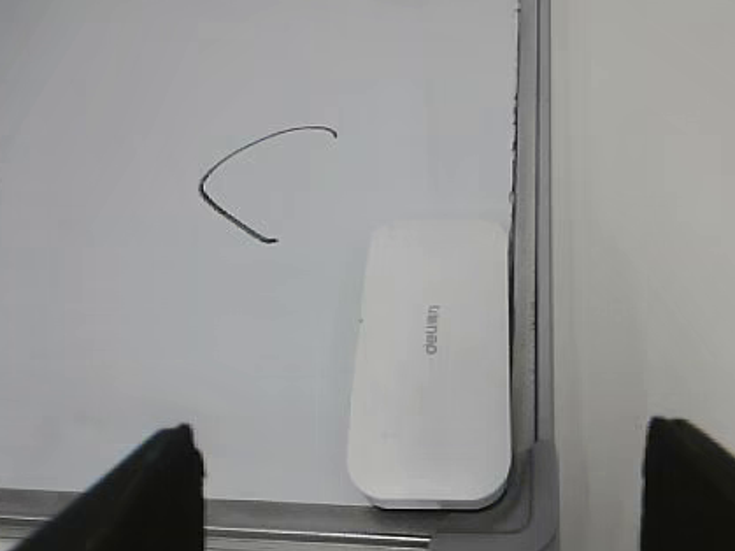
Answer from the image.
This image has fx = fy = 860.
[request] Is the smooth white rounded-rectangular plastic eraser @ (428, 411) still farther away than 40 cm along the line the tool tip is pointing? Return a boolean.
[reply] False
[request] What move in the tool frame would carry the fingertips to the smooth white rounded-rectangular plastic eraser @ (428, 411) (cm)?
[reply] 0.7 right / 10.0 down / 18.0 forward
